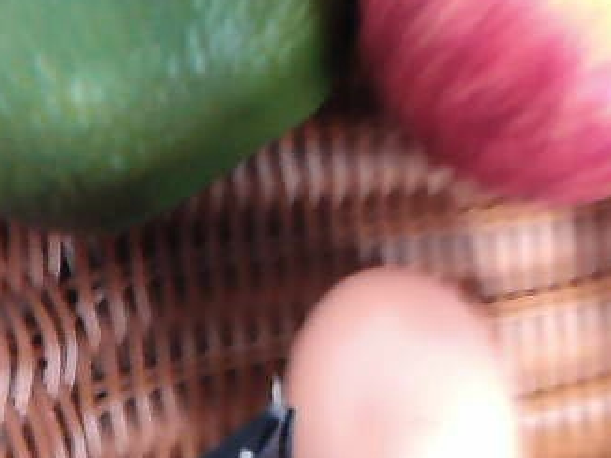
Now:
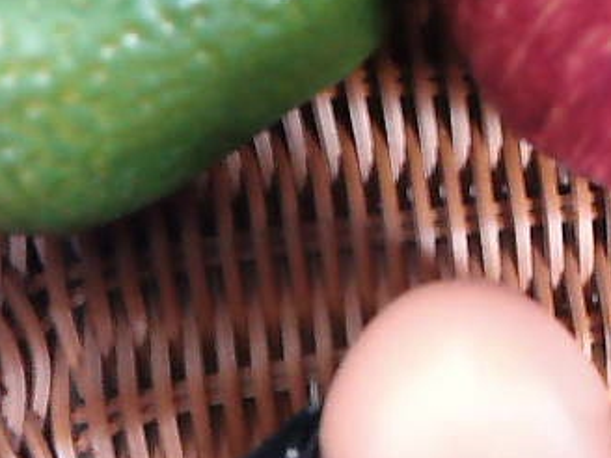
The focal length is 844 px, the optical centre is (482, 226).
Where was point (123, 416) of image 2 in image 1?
[133, 386]
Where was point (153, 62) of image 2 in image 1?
[174, 108]
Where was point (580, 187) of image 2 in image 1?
[477, 206]
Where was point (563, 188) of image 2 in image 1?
[465, 207]
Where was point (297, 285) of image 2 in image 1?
[265, 284]
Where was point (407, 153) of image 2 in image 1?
[348, 182]
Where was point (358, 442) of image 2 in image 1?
[311, 372]
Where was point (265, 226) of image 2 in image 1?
[242, 238]
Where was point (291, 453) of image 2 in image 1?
on the gripper
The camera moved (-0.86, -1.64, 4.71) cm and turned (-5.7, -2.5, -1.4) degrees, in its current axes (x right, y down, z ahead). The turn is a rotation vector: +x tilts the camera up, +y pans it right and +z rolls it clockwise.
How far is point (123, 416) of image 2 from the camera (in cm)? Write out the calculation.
Match in image 1: (133, 386)
Lens distortion: small
Without the rotation = (133, 386) rotated by (5.7, 2.5, 1.4) degrees = (177, 291)
Disparity in y = 291 − 416 = -125 px
Pixels from centre = 291 − 226 = 65 px
Depth = (focal length × move down − pixels from centre × move ahead) ÷ disparity = (844 × (-1.64) − 65 × 4.71) ÷ (-125) = (-1384.16 − 306.15) ÷ (-125) = -1690.31 ÷ (-125) = 13.5 cm
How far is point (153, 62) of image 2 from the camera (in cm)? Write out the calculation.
Match in image 1: (174, 108)
Lens distortion: small
Without the rotation = (174, 108) rotated by (5.7, 2.5, 1.4) degrees = (214, 16)
Disparity in x = 214 − 153 = 61 px
Pixels from centre = 214 − 482 = -268 px
Depth = (focal length × move right − pixels from centre × move ahead) ÷ disparity = (844 × (-0.86) − (-268) × 4.71) ÷ 61 = (-725.84 − (-1262.28)) ÷ 61 = 536.44 ÷ 61 = 8.8 cm
